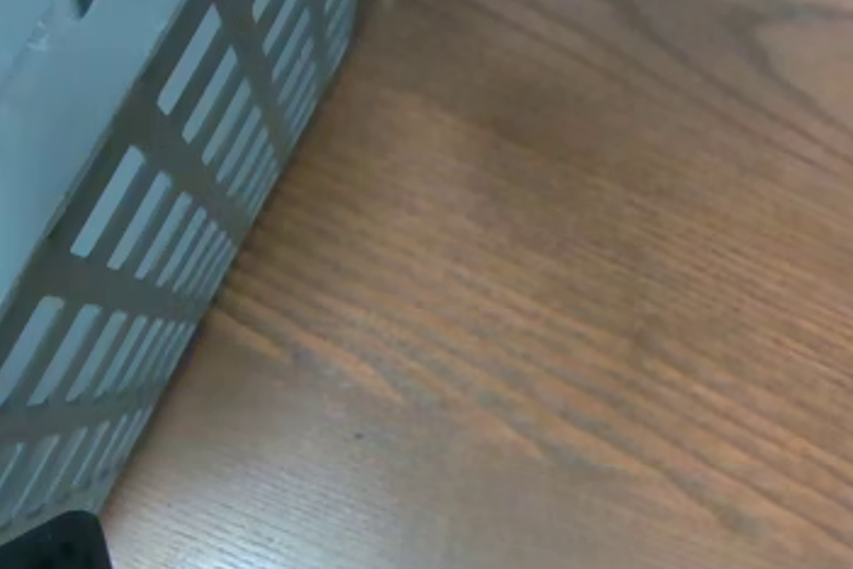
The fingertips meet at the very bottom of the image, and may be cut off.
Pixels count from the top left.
whats the distance gripper tips -> the grey slotted basket near column 23, row 446
(in centimeters)
Answer: About 14.9 cm
